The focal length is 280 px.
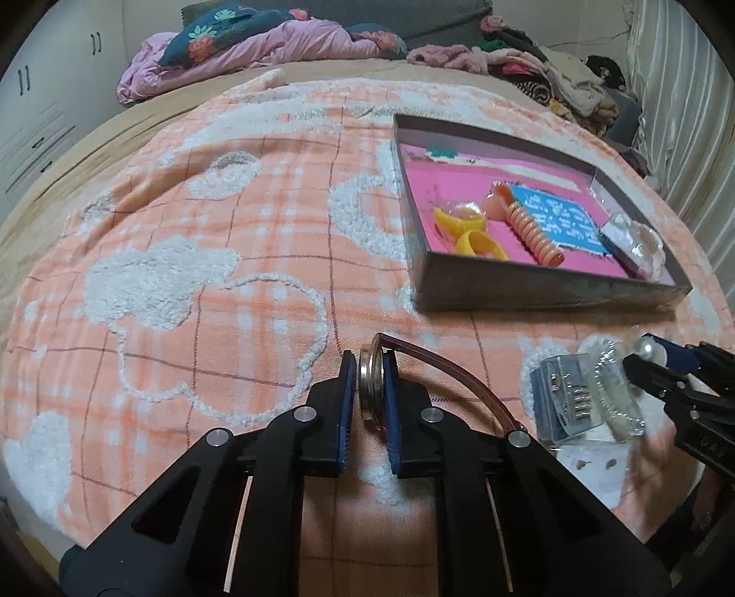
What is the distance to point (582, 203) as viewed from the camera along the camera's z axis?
0.842 feet

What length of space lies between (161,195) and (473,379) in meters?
0.30

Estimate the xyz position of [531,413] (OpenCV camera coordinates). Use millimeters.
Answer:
(86, 64, 120)

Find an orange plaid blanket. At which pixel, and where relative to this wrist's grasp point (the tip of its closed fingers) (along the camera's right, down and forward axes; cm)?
(207,276), offset (-9.8, -4.5, 2.4)

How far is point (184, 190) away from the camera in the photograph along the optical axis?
8.63 inches

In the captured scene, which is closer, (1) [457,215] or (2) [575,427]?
(2) [575,427]

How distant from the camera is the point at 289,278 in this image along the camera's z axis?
15.7 centimetres

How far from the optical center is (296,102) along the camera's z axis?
396mm

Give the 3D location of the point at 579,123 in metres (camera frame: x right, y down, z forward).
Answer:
(1.289, -1.026, 1.121)

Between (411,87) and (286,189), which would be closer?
(286,189)

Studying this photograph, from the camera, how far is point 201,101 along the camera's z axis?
53.8 cm

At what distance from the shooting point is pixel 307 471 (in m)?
0.06

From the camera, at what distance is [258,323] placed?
5.38 inches

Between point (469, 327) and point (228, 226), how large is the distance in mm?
179

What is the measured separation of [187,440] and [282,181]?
8.13 inches

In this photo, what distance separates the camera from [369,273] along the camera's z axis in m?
0.17

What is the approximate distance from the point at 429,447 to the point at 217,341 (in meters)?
0.11

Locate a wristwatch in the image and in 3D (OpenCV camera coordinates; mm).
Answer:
(371, 384), at (2, 35, 103)

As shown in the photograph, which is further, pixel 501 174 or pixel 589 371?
pixel 501 174
